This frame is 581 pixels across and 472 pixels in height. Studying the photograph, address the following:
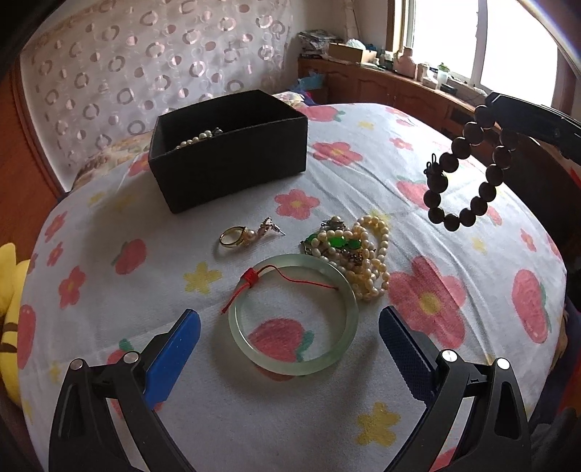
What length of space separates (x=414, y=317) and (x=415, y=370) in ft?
0.186

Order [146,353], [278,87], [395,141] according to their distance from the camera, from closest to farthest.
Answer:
[146,353]
[395,141]
[278,87]

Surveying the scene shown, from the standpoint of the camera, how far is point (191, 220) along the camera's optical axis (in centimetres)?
16.6

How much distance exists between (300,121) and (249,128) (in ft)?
0.137

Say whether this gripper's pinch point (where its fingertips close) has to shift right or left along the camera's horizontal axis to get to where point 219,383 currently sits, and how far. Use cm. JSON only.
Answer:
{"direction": "left", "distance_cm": 3.6}

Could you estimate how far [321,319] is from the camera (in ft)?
0.389

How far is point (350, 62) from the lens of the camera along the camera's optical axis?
1207 mm

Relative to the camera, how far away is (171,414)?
0.269 ft

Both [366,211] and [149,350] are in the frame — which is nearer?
[149,350]

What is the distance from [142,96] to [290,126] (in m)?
1.934

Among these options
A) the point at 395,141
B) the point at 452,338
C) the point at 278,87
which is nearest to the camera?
the point at 452,338

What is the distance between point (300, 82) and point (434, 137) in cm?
158.8

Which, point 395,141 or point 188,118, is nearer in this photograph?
point 188,118

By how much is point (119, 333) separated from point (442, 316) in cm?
21.1

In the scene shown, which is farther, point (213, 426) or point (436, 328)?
point (436, 328)

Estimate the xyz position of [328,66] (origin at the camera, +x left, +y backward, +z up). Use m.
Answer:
(-0.312, -1.377, 1.484)

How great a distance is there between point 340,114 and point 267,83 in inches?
74.15

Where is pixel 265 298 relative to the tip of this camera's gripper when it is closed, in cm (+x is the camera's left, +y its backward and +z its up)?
(1.4, 0.3, 0.5)

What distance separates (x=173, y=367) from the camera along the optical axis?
0.241 ft

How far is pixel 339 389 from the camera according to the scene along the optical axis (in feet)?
0.310

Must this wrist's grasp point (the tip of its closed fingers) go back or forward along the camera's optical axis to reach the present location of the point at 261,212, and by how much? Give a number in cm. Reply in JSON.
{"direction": "forward", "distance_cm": 3.9}

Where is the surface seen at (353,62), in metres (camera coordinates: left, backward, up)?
(-0.474, -1.193, 1.371)

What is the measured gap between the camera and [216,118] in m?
0.223

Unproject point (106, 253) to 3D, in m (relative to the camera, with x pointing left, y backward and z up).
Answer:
(0.161, -0.147, -0.006)

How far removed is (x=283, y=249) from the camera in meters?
0.148

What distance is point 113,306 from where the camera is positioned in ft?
0.390

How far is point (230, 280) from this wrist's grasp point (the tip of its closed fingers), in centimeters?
3.9
